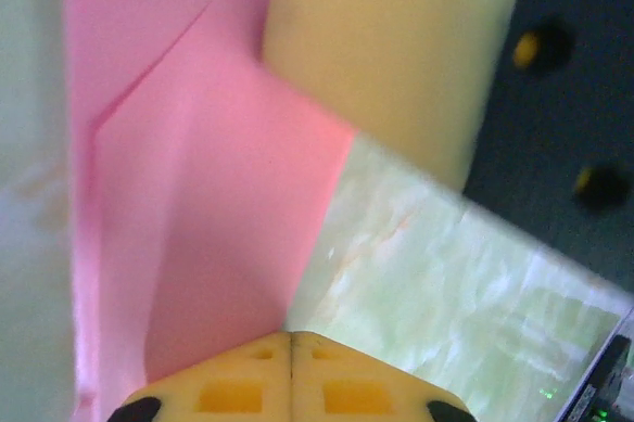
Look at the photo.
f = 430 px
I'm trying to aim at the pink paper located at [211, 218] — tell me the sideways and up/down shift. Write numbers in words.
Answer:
one centimetre to the left / three centimetres up
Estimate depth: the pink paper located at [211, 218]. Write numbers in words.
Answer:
seven centimetres
